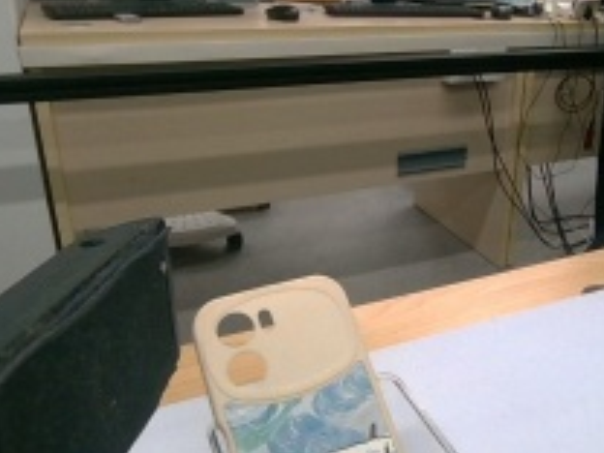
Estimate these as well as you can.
**Question:** Tell me if the case at [309, 422] is farther away than the wooden workstation at [274, 129].
**Answer:** Nope

**Question:** Estimate depth: the point at [425, 24].
**Answer:** Approx. 1.51 meters

**Question:** From the case at [309, 422], how far is the wooden workstation at [274, 129]?
**Answer:** Approx. 1.25 meters

**Question:** Quick sanity check: the point at [503, 152] more than 0.8 meters out from the camera?
**Answer:** Yep

